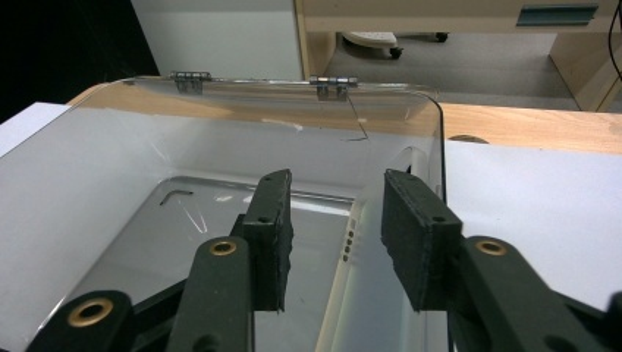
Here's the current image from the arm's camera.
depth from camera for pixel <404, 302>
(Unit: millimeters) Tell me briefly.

The camera is separated from pixel <404, 302> by 193 millimeters.

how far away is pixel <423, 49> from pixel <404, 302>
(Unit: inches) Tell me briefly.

The estimated distance from pixel <423, 49> to pixel <404, 302> is 73 inches.

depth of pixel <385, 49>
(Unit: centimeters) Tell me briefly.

The estimated depth of pixel <385, 49> from the camera is 181 centimeters.

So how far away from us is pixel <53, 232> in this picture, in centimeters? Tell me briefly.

Pixel <53, 232> is at a depth of 20 centimeters.

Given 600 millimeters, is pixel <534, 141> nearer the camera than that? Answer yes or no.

Yes.

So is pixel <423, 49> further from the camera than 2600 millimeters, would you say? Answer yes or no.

No.

